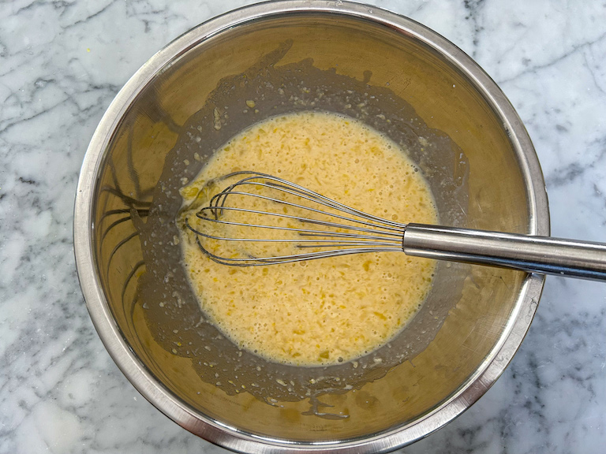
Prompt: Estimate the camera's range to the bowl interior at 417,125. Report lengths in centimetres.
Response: 43.2

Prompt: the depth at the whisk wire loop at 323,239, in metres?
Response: 0.437

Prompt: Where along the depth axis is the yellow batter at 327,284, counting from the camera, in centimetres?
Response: 43.1

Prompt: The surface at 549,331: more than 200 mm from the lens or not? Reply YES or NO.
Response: YES

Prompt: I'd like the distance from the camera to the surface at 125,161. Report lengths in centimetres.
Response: 38.3

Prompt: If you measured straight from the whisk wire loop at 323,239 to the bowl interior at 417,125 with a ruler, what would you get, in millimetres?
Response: 91

